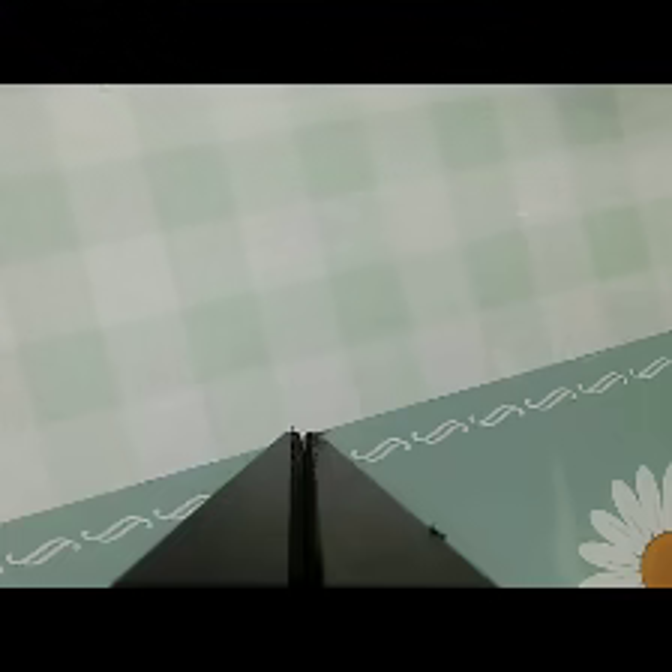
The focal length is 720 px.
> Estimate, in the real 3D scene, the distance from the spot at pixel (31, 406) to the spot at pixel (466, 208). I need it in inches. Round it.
10 in
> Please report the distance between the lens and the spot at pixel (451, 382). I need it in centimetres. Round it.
39 cm
